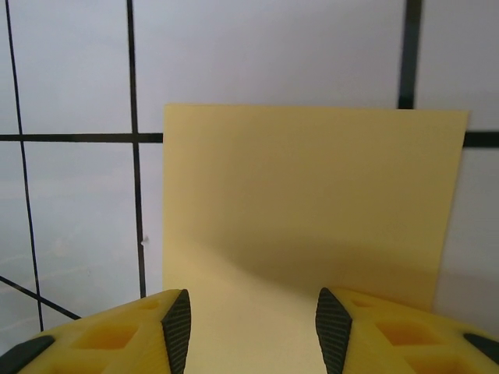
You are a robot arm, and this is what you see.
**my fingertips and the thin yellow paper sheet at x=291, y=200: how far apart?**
33 mm

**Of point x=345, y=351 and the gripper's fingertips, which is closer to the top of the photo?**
the gripper's fingertips

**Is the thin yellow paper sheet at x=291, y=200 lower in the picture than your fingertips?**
no

